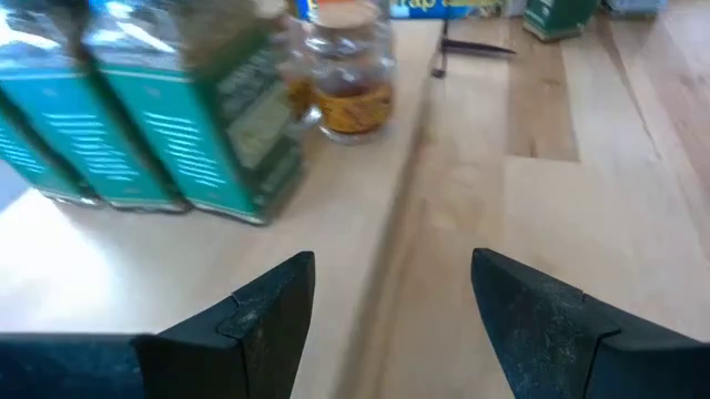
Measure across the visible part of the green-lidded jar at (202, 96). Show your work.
Real size ~ 5.5 cm
Edge pixels: (146, 135), (271, 51)
Size in pixels = sqrt((271 - 146)**2 + (135 - 51)**2) = 151 px
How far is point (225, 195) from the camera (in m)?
0.144
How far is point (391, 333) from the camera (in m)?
0.162
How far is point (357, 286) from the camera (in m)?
0.130
